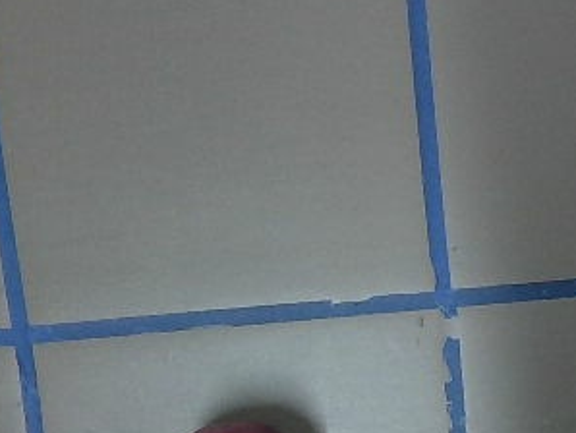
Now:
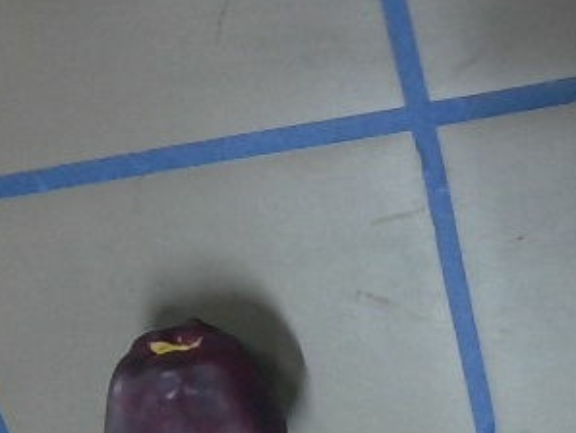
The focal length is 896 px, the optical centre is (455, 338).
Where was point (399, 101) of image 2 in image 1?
[6, 323]
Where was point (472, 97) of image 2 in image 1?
[58, 325]
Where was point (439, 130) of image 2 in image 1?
[34, 347]
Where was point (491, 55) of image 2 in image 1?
[73, 297]
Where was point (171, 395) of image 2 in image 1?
out of view
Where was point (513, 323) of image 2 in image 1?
out of view
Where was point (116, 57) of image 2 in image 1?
out of view
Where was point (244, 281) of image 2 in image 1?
out of view
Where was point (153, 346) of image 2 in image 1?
out of view
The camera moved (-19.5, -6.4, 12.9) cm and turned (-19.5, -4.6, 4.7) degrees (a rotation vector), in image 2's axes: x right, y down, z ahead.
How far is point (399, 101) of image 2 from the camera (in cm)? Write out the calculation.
Same point in image 1: (6, 323)
Lens distortion: small
With the camera's turn undone = (6, 323) rotated by (19.5, 4.6, -4.7) degrees = (58, 47)
Shift in x = 58 - 399 = -341 px
Pixels from centre = 58 - 455 = -397 px
Depth = (focal length * move right - pixels from centre * move ahead) / shift = (896 * (-19.5) - (-397) * 12.9) / (-341) = (-17472 - (-5121.3)) / (-341) = -12350.7 / (-341) = 36.2 cm
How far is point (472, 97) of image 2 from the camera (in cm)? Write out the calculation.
Same point in image 1: (58, 325)
Lens distortion: small
With the camera's turn undone = (58, 325) rotated by (19.5, 4.6, -4.7) degrees = (109, 44)
Shift in x = 109 - 472 = -363 px
Pixels from centre = 109 - 455 = -346 px
Depth = (focal length * move right - pixels from centre * move ahead) / shift = (896 * (-19.5) - (-346) * 12.9) / (-363) = (-17472 - (-4463.4)) / (-363) = -13008.6 / (-363) = 35.8 cm
